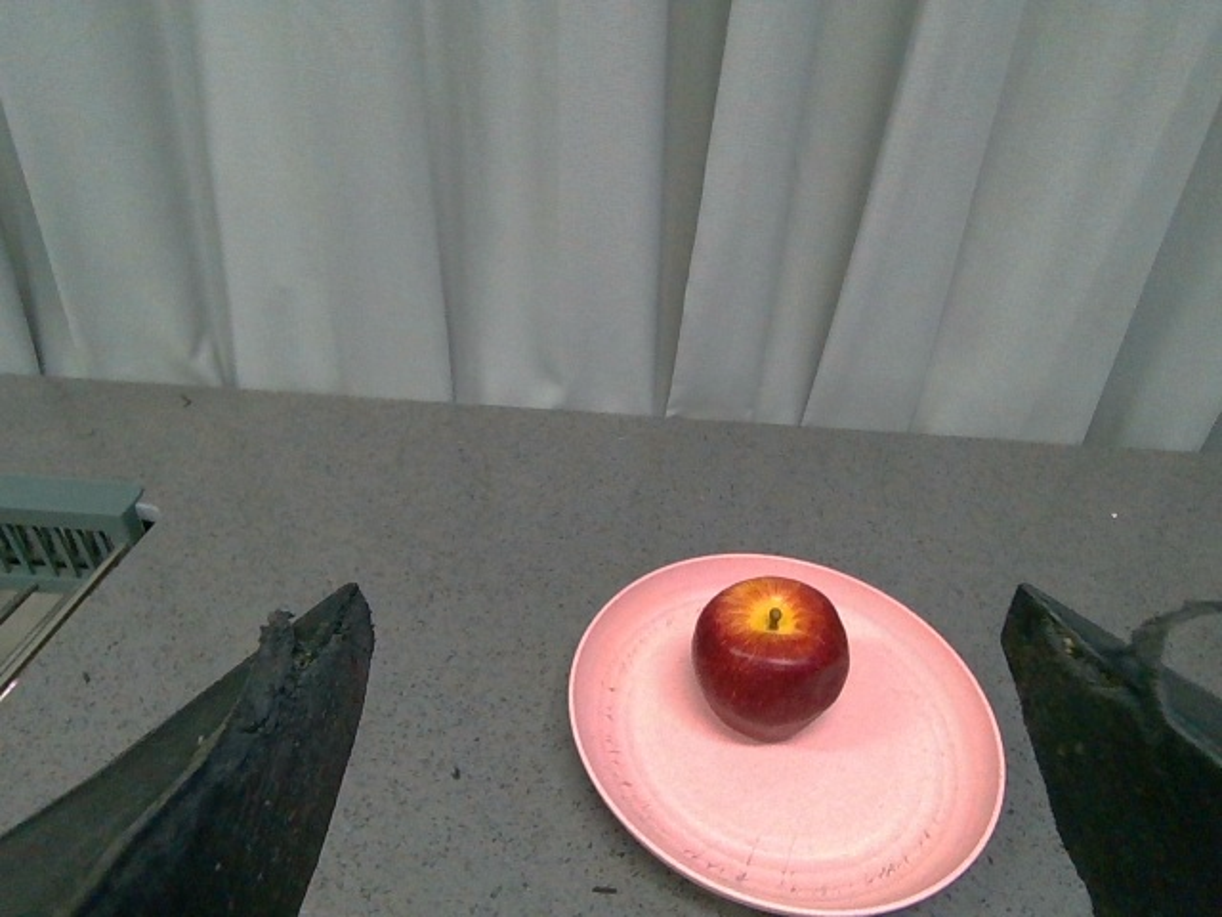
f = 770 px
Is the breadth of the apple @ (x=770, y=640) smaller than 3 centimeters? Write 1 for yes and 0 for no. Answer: 0
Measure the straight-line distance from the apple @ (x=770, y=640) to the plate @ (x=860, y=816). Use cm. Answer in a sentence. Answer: The straight-line distance between the apple @ (x=770, y=640) and the plate @ (x=860, y=816) is 10 centimeters.
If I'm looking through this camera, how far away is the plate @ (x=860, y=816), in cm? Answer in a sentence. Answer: The plate @ (x=860, y=816) lies at roughly 37 centimeters from the camera.
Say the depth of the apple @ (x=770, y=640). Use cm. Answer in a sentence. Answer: The apple @ (x=770, y=640) lies at roughly 38 centimeters from the camera.
